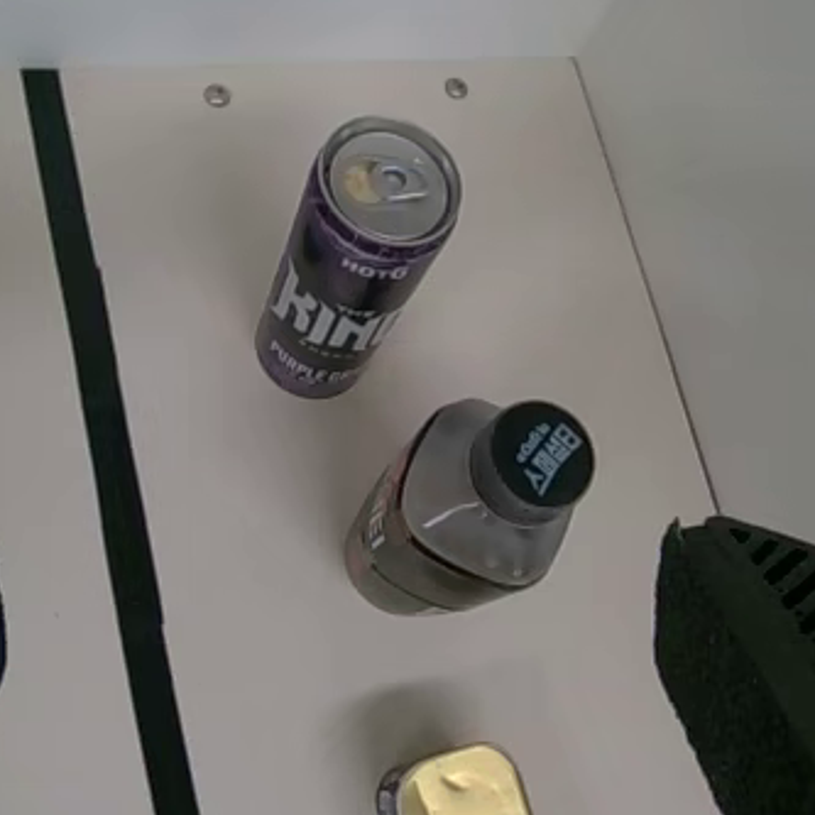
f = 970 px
The upright can — how wide is it in reality (millimeters)? Format: JSON
Answer:
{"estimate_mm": 55}
Need depth of the upright can from the camera. (in millimeters) Format: JSON
Answer:
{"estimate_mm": 360}
